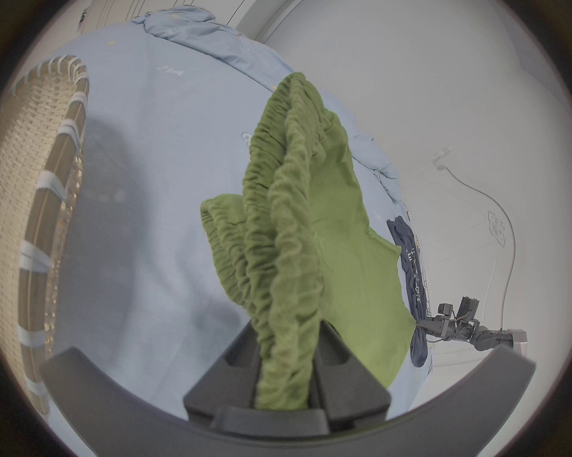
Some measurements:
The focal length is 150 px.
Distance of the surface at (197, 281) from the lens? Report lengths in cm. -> The surface at (197, 281) has a depth from the camera of 10.5 centimeters.
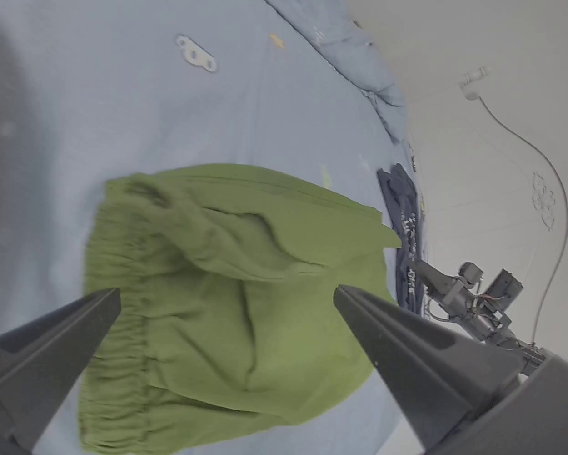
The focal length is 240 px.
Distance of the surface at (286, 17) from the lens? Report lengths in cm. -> The surface at (286, 17) has a depth from the camera of 35.3 centimeters.
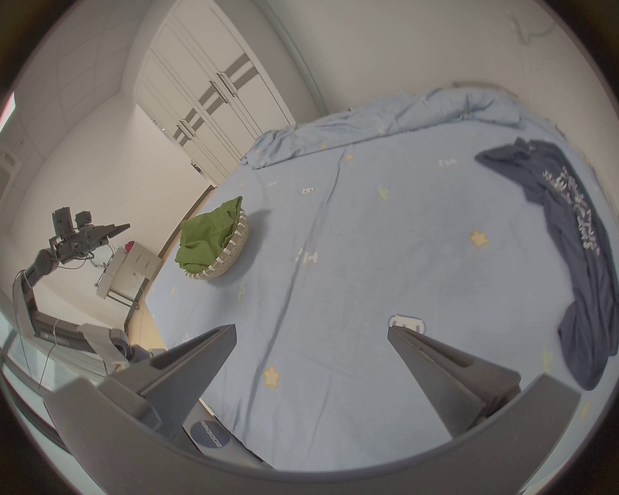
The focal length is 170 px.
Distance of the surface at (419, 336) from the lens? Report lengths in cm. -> The surface at (419, 336) has a depth from the camera of 6.9 centimeters.
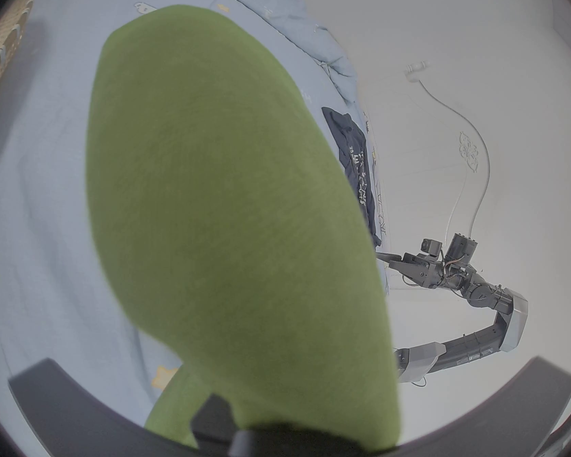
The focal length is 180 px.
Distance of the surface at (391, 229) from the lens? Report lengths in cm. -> The surface at (391, 229) has a depth from the camera of 87.0 centimeters.
